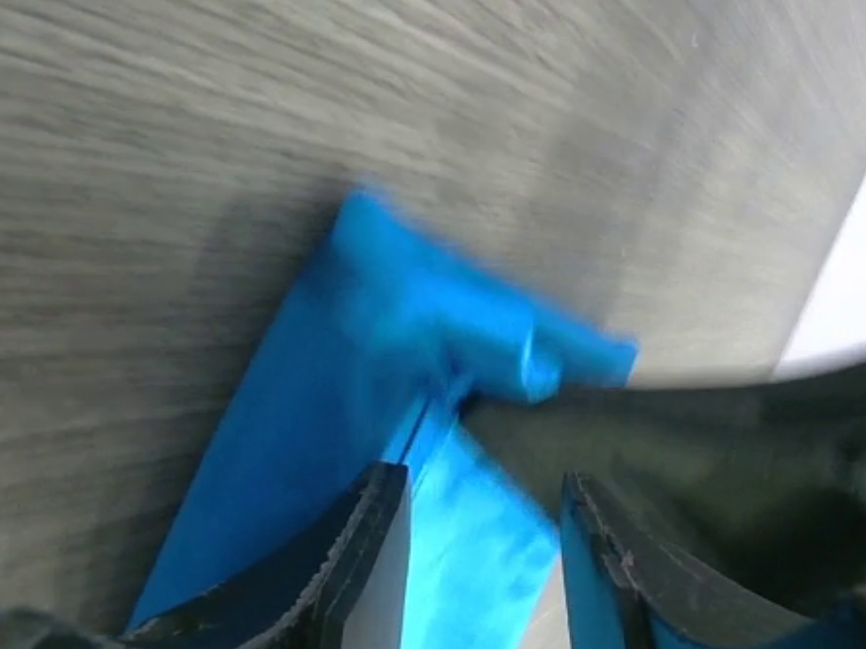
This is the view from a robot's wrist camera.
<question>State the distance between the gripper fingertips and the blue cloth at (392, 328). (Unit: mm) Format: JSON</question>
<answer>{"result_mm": 39}</answer>
